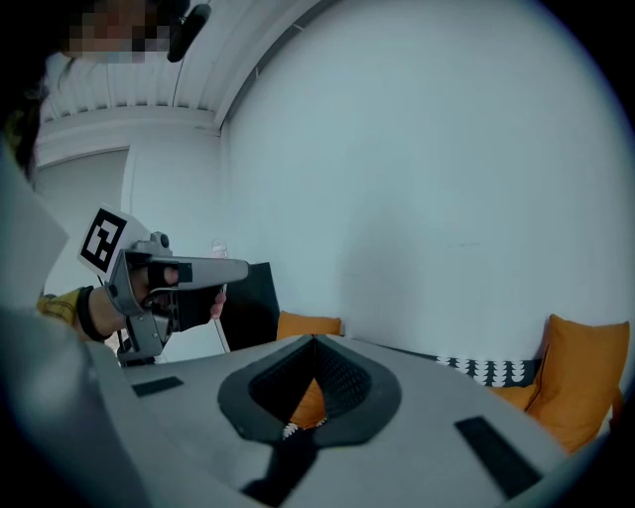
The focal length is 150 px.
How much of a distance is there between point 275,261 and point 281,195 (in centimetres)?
38.7

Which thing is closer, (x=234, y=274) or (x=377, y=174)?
(x=234, y=274)

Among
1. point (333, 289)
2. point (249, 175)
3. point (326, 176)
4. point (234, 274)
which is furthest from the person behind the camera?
point (249, 175)

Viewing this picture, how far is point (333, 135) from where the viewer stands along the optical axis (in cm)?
50.5

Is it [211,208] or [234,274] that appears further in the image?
[211,208]

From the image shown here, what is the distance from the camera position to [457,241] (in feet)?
1.028

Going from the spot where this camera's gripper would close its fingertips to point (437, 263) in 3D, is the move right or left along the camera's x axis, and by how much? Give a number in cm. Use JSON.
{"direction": "right", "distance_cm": 34.4}

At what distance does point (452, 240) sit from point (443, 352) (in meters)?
0.360

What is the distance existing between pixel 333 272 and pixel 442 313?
1.359ft

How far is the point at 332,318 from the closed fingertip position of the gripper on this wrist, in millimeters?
538

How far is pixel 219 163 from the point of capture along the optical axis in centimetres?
130.4

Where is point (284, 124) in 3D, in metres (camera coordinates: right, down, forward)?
(-0.190, -0.747, 0.680)

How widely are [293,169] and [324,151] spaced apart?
0.674ft

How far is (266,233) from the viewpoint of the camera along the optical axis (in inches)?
36.35

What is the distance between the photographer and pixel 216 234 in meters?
1.281

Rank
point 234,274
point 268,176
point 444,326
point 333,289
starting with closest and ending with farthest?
point 234,274, point 444,326, point 333,289, point 268,176

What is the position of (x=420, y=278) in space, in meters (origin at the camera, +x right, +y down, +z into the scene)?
(0.307, 0.067, 0.397)

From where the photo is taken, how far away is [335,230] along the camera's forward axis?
58.0cm

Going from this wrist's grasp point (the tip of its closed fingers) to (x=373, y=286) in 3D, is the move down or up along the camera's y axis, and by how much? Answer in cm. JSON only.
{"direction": "down", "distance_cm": 5.4}

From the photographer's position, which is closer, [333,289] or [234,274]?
[234,274]

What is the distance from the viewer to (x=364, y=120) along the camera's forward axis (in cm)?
41.2

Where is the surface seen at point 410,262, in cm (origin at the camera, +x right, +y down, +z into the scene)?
(27.9, 1.9, 41.2)

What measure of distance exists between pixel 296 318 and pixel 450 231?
0.696 m

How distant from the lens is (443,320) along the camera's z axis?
35.7 cm

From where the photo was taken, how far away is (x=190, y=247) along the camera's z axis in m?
1.105

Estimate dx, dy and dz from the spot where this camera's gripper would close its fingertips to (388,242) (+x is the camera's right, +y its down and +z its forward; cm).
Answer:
(23.1, -9.6, 34.3)

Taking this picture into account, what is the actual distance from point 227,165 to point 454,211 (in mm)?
1783
